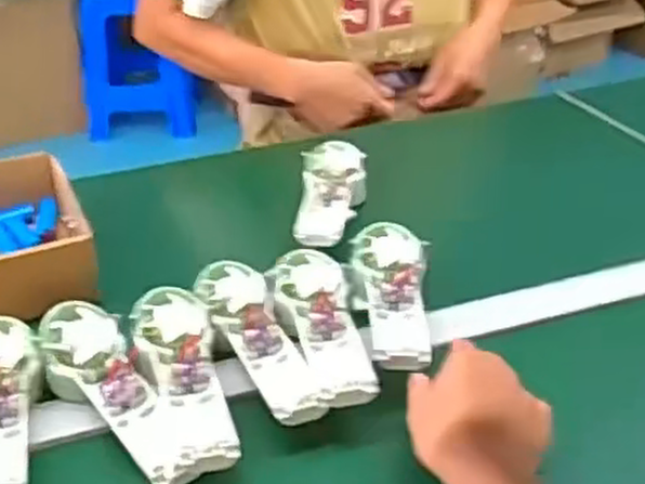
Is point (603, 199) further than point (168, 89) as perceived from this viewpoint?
No

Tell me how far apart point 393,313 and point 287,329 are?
88mm

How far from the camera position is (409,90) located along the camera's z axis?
1161mm

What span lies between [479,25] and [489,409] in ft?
2.533

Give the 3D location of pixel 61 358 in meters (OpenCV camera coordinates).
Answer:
(-0.202, 0.090, 0.641)

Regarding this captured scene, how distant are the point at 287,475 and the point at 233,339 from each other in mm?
124

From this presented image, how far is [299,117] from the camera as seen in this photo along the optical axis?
1.172 m

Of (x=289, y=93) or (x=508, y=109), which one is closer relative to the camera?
(x=508, y=109)

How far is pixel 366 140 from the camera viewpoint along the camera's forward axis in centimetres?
106.1

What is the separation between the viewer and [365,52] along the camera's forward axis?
1135 millimetres

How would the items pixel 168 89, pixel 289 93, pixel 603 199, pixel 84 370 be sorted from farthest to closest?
pixel 168 89 > pixel 289 93 > pixel 603 199 > pixel 84 370

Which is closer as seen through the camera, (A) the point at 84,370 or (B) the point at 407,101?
(A) the point at 84,370

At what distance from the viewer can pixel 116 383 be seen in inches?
24.82

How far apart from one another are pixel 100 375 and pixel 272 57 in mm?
604

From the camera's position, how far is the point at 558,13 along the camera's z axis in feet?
8.515

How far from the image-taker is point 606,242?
97.9cm

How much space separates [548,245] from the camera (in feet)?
3.305

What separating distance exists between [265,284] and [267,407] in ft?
0.444

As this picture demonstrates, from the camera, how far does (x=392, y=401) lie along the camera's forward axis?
0.626m

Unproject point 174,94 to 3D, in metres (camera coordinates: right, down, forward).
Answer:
(-0.431, -0.429, 2.477)

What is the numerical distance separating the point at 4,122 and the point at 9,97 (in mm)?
79

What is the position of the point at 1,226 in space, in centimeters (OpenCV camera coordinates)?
(-33.2, -1.6, 85.8)

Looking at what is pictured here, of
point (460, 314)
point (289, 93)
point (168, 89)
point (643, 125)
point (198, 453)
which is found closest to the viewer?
point (198, 453)
